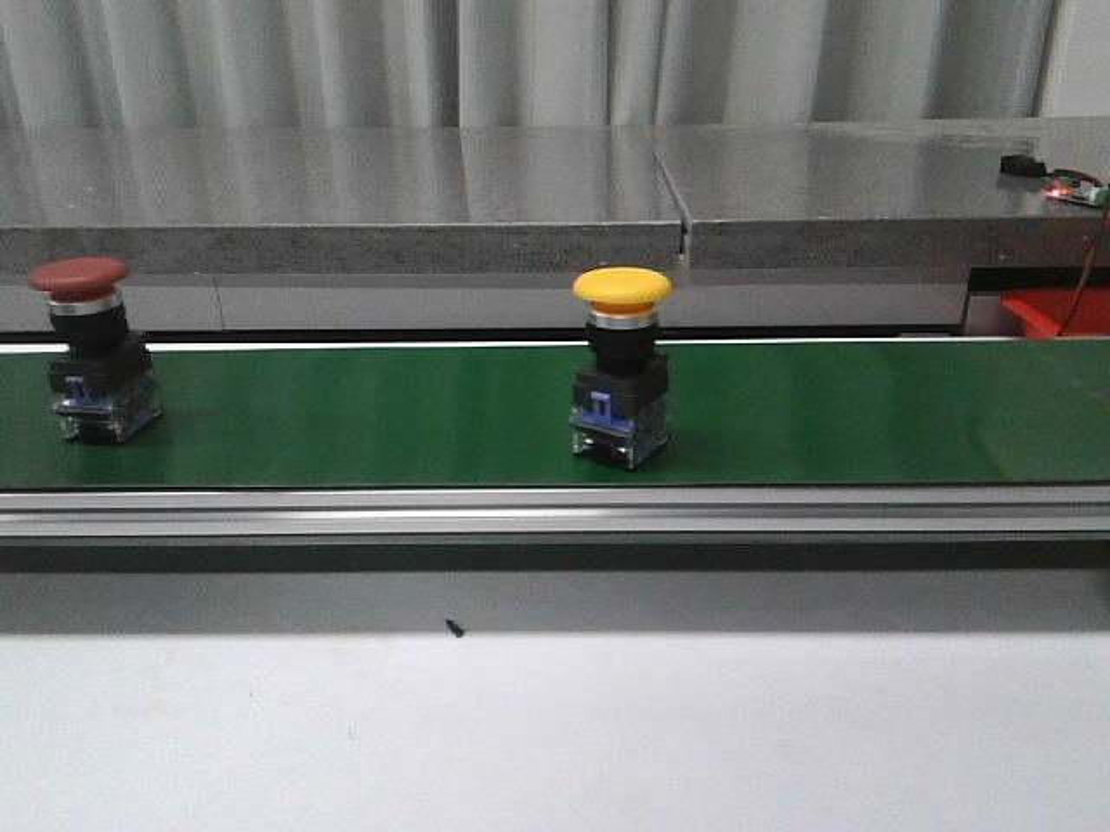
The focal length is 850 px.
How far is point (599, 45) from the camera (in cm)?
118.6
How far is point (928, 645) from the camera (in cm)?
34.7
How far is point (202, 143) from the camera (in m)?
1.34
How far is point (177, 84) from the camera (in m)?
1.29
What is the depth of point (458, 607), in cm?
37.7
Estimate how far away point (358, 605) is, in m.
0.38
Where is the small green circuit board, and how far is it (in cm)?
(1064, 181), 66.1 cm
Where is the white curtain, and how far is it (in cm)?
(66, 65), 127.1 cm
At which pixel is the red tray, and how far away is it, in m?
(1041, 307), 0.661 m
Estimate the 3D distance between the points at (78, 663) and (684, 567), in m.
0.26
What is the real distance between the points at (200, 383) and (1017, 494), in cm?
38.1
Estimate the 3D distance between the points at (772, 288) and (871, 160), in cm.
74.2
